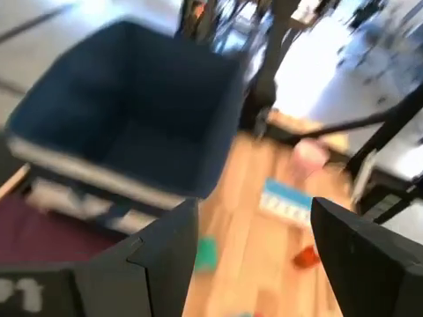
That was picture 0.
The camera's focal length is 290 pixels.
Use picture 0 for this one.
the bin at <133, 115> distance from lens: 76 cm
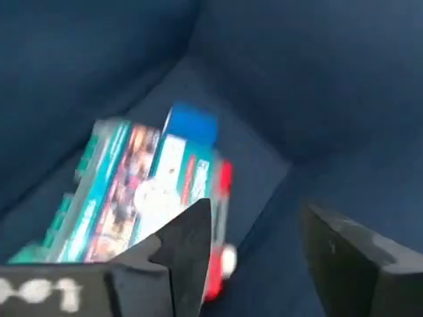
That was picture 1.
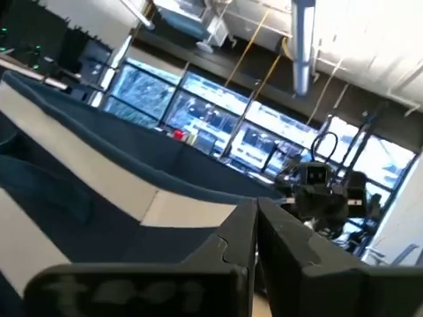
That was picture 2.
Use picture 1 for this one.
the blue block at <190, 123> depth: 30 cm
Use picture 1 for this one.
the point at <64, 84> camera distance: 22 cm
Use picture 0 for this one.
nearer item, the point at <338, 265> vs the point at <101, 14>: the point at <338, 265>
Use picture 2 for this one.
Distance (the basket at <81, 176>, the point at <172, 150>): 41 cm
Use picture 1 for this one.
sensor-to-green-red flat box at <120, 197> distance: 23 cm
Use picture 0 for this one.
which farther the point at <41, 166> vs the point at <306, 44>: the point at <306, 44>
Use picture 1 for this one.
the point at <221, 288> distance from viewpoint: 29 cm
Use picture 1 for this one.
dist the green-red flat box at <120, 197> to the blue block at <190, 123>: 11 cm
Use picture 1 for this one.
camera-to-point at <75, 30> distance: 19 cm
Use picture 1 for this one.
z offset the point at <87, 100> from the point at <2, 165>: 4 cm
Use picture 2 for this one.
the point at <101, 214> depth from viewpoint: 24 cm
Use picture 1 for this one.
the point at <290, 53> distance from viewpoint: 26 cm
